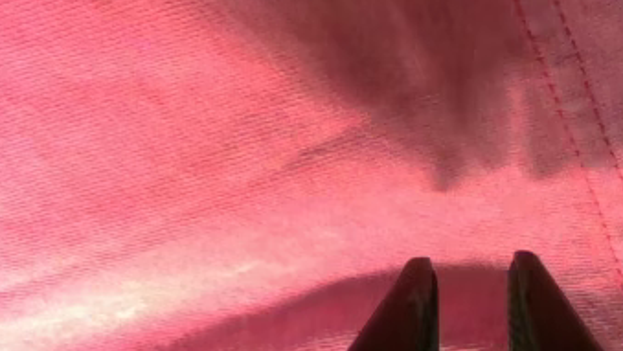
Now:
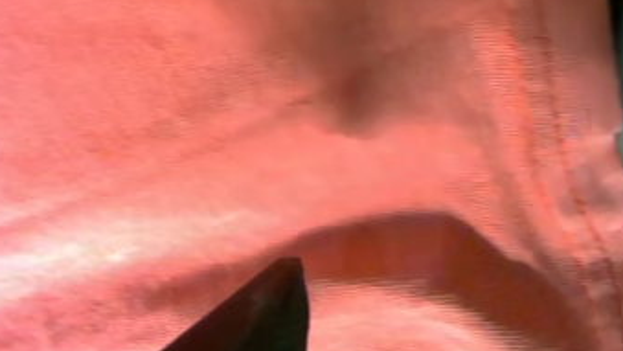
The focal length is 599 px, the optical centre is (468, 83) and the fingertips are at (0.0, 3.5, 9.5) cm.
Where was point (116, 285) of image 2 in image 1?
[127, 344]
